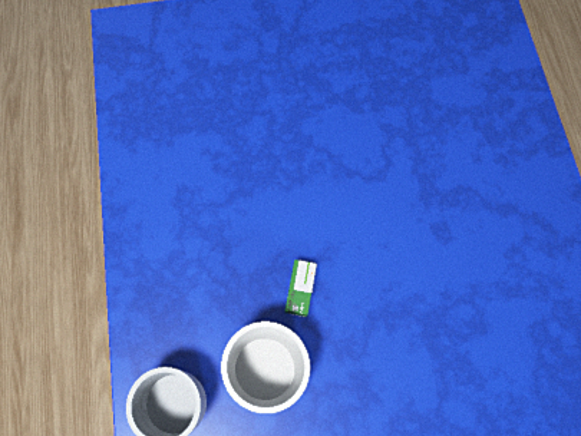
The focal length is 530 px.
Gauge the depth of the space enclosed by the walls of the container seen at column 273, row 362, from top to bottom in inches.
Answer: 3.2 inches.
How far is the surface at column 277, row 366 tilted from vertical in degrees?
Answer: 90°.
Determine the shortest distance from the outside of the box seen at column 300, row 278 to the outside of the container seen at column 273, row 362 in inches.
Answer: 1.1 inches.
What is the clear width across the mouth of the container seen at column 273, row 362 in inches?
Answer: 3.0 inches.
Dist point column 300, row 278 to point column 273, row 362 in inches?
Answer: 3.9 inches.
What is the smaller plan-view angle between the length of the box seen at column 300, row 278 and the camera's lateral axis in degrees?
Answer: 80°.
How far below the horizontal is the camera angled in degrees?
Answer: 72°.
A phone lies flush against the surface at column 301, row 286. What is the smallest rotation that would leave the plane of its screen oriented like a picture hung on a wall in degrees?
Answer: 90°.
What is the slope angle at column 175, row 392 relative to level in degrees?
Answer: 0°.
